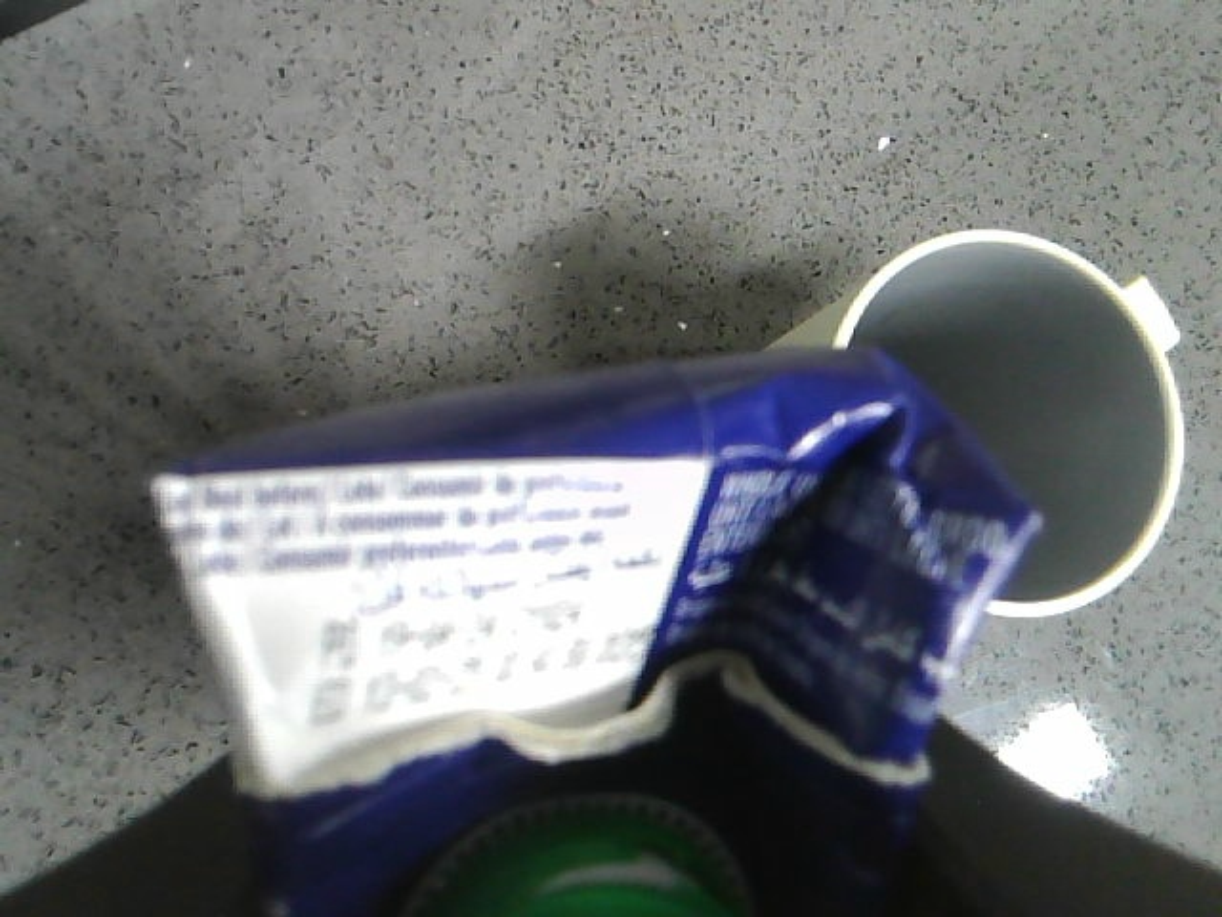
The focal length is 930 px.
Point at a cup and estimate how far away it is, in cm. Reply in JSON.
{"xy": [1045, 352], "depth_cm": 22.9}
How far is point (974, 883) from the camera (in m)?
0.061
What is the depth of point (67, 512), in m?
0.254
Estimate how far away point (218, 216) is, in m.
0.277
